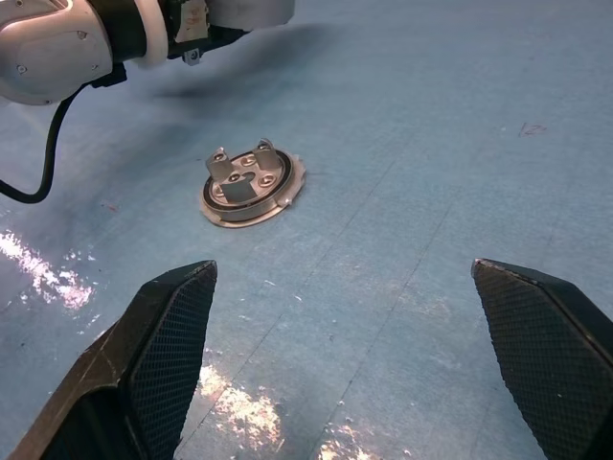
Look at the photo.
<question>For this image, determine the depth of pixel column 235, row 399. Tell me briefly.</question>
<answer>Pixel column 235, row 399 has a depth from the camera of 13.4 cm.</answer>
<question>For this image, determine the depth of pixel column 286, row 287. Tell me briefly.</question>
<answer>Pixel column 286, row 287 has a depth from the camera of 16.1 cm.</answer>
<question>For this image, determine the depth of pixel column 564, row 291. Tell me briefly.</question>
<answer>Pixel column 564, row 291 has a depth from the camera of 7.3 cm.</answer>
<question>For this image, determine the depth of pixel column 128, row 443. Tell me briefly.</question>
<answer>Pixel column 128, row 443 has a depth from the camera of 6.1 cm.</answer>
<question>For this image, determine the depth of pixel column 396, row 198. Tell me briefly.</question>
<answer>Pixel column 396, row 198 has a depth from the camera of 17.9 cm.</answer>
